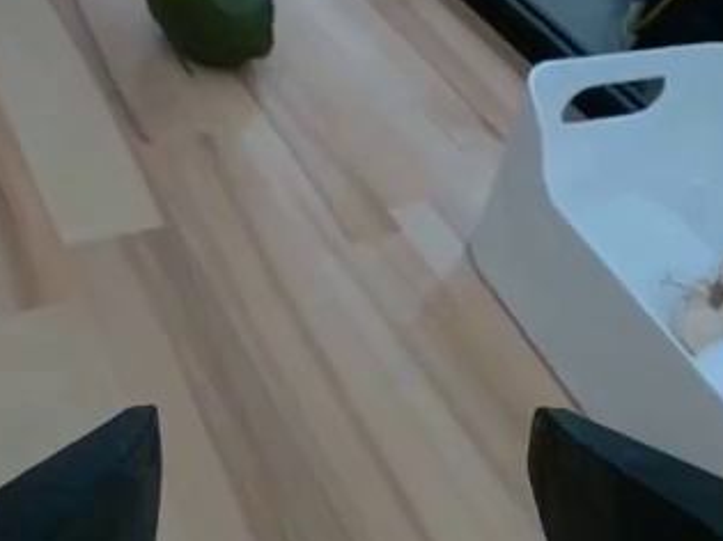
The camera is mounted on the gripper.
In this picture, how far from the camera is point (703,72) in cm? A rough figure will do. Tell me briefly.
Around 33 cm.
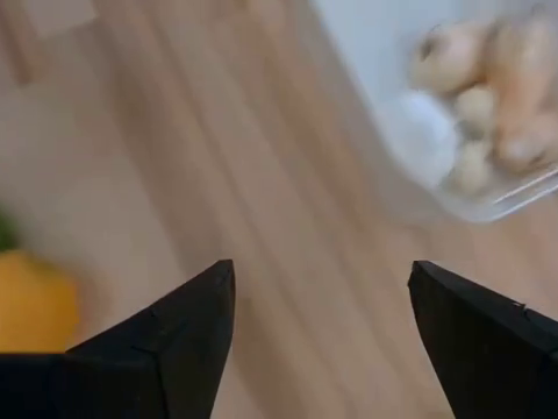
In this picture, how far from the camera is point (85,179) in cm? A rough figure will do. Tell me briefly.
Around 24 cm.
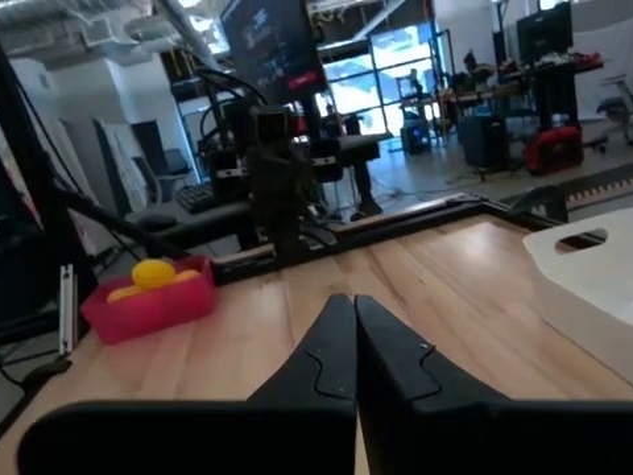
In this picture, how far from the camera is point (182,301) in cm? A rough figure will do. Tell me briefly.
Around 63 cm.
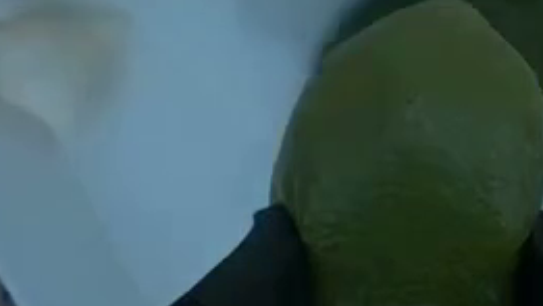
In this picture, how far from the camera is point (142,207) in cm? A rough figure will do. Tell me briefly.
Around 24 cm.
